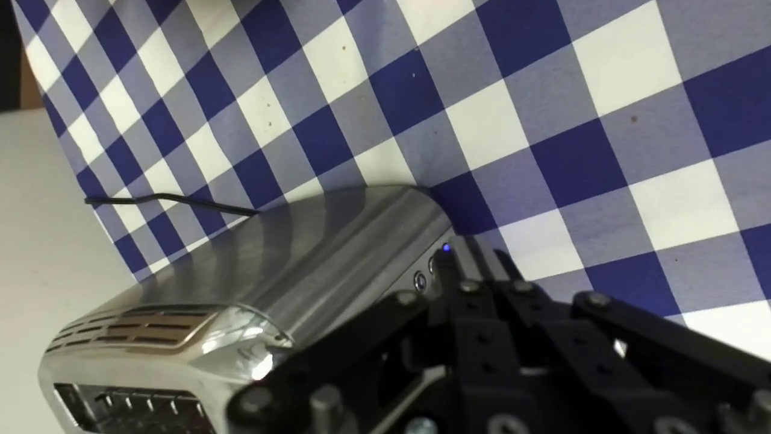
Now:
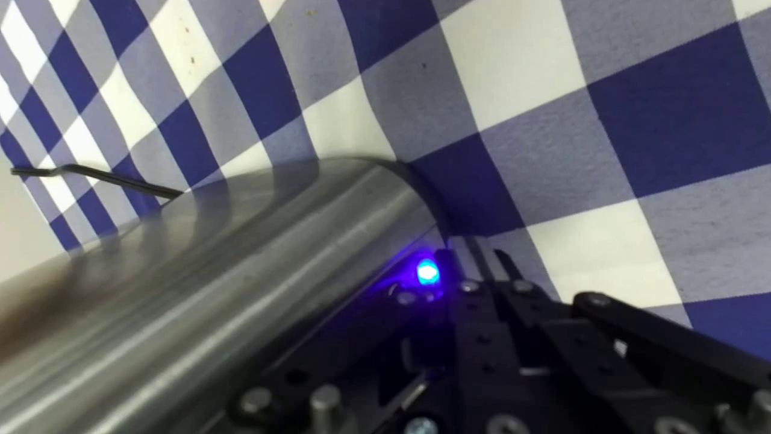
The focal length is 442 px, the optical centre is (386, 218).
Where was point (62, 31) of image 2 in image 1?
[159, 99]
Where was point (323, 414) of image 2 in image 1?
on the gripper
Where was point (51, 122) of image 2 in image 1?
[134, 163]
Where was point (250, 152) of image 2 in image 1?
[308, 184]
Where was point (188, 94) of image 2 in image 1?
[261, 145]
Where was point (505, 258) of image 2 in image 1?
on the gripper
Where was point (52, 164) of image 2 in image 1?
[128, 194]
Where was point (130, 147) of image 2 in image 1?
[208, 181]
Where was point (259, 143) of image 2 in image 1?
[315, 178]
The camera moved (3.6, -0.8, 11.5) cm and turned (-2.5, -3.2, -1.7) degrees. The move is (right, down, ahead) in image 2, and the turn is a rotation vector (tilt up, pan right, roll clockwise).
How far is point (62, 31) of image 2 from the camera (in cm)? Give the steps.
Match in image 1: (159, 99)
Lens distortion: small
Corrected for the turn = (159, 99) rotated by (2.5, 3.2, 1.7) degrees = (190, 75)
Shift in x = 190 − 62 = 128 px
Pixels from centre = 190 − 386 = -196 px
Depth = (focal length × move right − pixels from centre × move ahead) / shift = (442 × 3.6 − (-196) × 11.5) / 128 = (1591.2 − (-2254)) / 128 = 3845.2 / 128 = 30.0 cm
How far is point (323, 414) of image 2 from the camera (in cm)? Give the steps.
Match in image 1: it moves with the camera, so can't triangulate
Depth ≈ 8.4 cm
